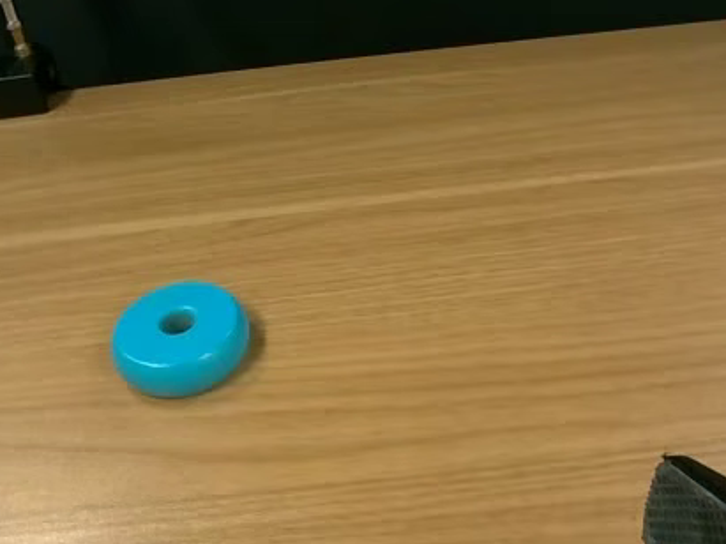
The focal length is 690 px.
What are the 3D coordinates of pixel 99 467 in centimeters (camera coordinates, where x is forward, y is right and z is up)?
(27.3, -10.7, -7.9)

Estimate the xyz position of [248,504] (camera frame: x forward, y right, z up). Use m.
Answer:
(0.259, -0.043, -0.087)

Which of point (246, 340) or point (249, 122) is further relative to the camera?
point (249, 122)

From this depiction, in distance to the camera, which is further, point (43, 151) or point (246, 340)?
point (43, 151)

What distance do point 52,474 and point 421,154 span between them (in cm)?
29.4

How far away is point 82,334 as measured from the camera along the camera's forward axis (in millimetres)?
335

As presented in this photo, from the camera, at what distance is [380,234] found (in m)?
0.39

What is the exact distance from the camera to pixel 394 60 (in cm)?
58.5

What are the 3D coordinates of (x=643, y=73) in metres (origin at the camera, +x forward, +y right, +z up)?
(0.534, 0.215, 0.153)

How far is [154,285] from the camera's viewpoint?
0.36m

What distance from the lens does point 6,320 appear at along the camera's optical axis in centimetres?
34.7

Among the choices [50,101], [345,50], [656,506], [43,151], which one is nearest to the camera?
[656,506]

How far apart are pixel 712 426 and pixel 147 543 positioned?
0.22m

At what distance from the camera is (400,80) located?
0.55m

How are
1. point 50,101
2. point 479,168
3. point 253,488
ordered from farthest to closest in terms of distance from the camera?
point 50,101, point 479,168, point 253,488

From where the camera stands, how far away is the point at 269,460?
0.27 m

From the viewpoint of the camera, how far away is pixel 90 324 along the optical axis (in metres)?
0.34

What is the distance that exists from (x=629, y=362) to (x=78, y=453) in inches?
9.32

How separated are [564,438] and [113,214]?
293mm

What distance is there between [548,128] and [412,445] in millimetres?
281

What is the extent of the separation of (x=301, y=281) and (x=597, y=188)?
0.19 meters

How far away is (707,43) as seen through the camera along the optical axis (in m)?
0.57

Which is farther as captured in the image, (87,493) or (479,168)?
(479,168)
